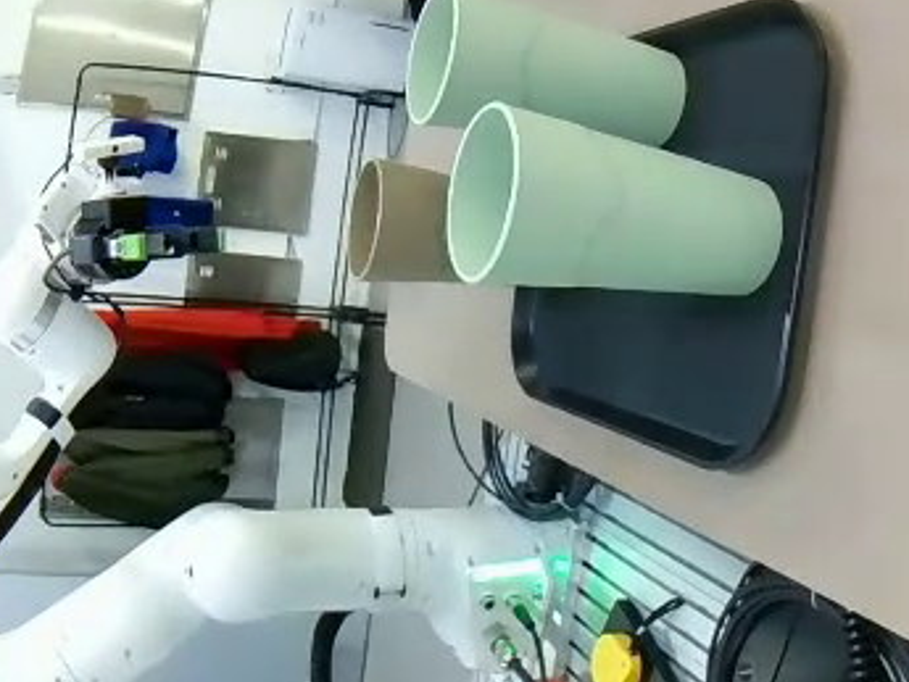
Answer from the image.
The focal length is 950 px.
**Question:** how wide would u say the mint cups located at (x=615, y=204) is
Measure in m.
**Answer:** Probably around 0.076 meters.

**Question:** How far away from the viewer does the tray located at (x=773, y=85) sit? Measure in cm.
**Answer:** It's about 49.0 centimeters away.

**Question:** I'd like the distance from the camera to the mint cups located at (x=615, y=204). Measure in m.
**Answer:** Depth: 0.432 meters.

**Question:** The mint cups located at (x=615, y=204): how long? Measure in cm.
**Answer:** 17.5 centimeters.

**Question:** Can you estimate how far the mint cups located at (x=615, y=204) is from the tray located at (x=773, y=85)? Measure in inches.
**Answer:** Approximately 5.4 inches.

